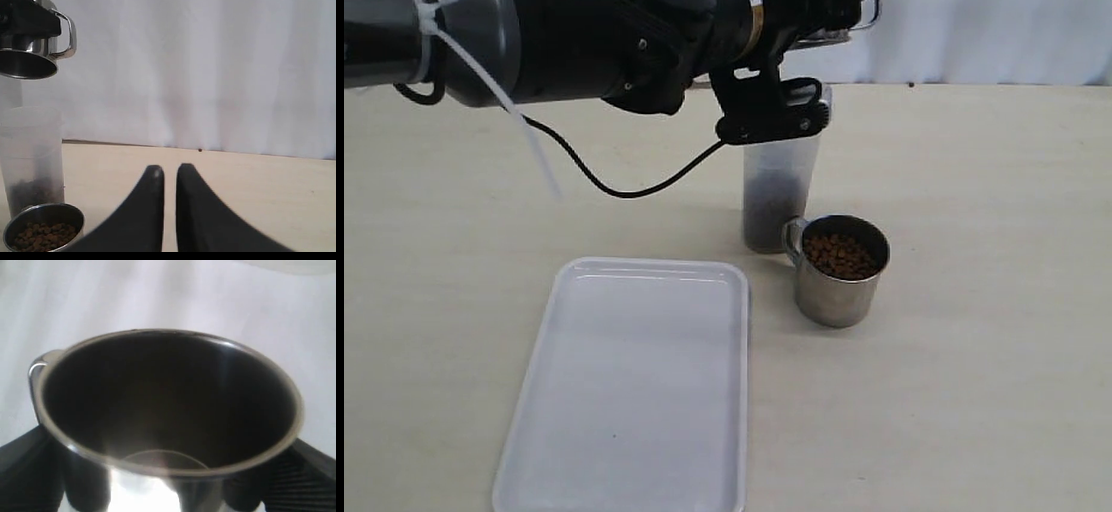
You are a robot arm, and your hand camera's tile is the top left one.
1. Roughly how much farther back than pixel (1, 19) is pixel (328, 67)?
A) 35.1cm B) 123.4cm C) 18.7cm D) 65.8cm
A)
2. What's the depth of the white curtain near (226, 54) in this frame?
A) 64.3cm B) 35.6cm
A)
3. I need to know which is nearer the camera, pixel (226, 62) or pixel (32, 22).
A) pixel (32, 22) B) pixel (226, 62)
A)
